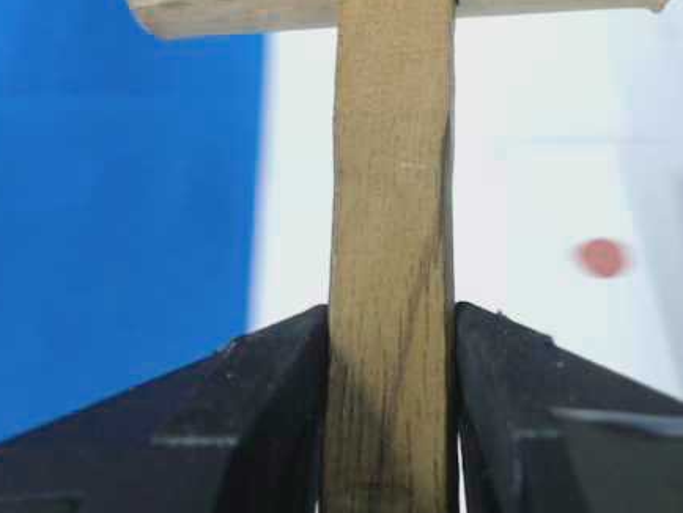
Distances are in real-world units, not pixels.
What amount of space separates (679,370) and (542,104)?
13.0 cm

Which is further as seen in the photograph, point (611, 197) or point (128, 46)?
point (128, 46)

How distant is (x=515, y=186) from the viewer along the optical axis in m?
0.353

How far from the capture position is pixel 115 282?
36.3 centimetres

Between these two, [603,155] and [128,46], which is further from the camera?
[128,46]

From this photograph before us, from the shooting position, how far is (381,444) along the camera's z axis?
5.25 inches

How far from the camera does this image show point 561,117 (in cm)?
38.9

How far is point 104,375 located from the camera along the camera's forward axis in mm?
341

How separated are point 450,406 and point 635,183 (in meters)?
0.233

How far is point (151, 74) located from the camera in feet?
1.389

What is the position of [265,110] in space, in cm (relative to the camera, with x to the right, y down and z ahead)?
(-3.0, -5.7, 40.5)

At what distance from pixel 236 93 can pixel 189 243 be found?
7.5 centimetres

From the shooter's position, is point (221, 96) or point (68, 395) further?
point (221, 96)

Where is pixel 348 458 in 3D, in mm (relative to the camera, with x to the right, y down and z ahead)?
(1, 26, 133)

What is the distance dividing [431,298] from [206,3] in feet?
0.199

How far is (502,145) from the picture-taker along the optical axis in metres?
0.378

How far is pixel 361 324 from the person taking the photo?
0.139m

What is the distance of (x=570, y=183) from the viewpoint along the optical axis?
1.152 ft

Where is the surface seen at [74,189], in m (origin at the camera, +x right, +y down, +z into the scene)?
(-0.099, -0.025, 0.389)

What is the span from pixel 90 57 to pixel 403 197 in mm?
316

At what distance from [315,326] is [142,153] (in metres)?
0.282
